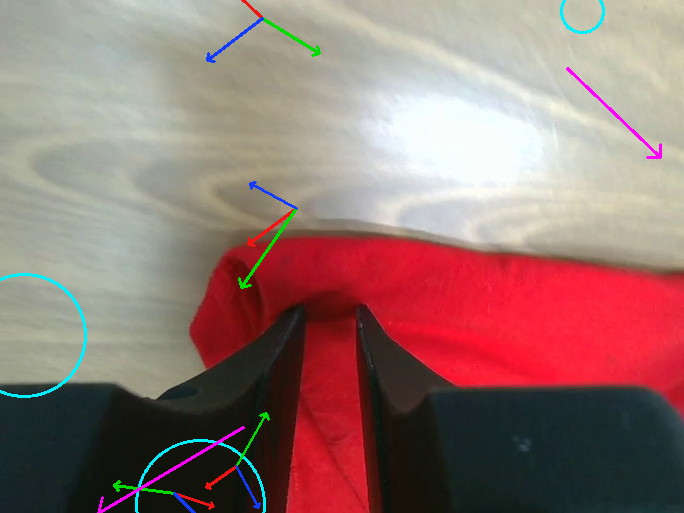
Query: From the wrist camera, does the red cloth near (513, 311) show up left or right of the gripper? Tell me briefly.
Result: Should be right.
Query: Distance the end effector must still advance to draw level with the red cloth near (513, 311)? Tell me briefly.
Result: 1.1 cm forward.
